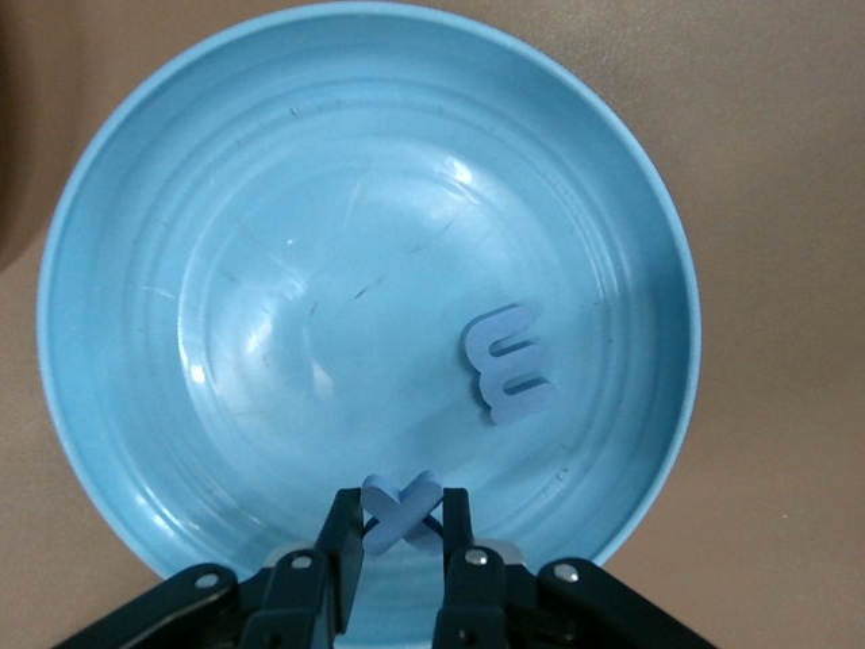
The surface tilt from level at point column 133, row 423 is 24 degrees.
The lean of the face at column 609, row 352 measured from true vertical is 61 degrees.
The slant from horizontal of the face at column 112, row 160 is 48 degrees.
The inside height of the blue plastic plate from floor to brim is 2.3 cm.
